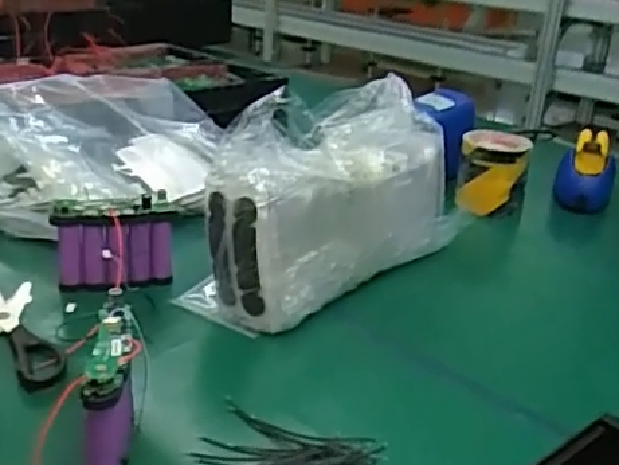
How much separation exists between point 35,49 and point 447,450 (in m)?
1.006

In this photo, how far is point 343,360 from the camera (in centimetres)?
77.6

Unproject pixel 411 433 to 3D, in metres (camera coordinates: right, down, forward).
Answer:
(0.105, 0.207, 0.808)

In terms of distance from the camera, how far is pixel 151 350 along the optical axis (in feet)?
2.228

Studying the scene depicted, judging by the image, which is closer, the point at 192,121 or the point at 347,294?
the point at 347,294

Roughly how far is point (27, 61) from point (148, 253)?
764mm

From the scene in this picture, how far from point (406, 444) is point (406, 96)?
0.362 meters

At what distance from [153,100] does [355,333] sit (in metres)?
0.480

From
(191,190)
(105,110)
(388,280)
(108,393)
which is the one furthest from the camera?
(105,110)

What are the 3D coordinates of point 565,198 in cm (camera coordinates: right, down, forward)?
(35.3, -4.7, 109.1)

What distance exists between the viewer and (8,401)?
0.601 m

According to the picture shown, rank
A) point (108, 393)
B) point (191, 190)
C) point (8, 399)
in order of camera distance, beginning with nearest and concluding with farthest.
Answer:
point (108, 393), point (8, 399), point (191, 190)

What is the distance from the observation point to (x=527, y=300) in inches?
37.26

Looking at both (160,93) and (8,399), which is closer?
(8,399)

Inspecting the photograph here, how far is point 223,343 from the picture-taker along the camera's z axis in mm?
708

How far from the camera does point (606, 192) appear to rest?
43.23 inches

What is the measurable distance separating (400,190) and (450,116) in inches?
12.85

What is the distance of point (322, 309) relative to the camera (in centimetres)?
77.2

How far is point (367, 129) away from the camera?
0.831m

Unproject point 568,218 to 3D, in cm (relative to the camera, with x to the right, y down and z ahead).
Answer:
(34.9, -1.9, 106.8)

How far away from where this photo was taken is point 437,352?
0.842 meters

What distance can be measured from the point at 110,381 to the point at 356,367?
1.145 feet

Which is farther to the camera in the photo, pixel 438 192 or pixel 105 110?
pixel 105 110
